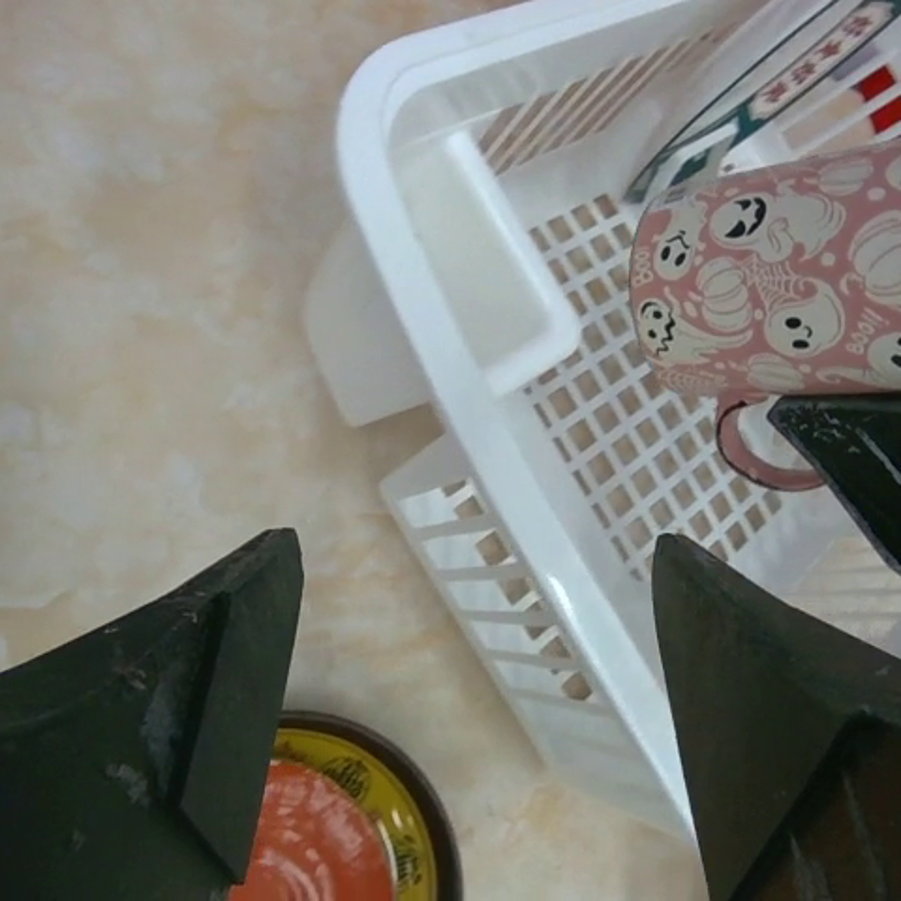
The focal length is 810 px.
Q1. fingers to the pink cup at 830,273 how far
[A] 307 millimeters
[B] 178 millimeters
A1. B

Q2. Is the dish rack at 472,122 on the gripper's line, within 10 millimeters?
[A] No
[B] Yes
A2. A

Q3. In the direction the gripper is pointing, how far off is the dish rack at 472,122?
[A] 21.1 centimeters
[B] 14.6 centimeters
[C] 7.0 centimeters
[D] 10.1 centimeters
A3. A

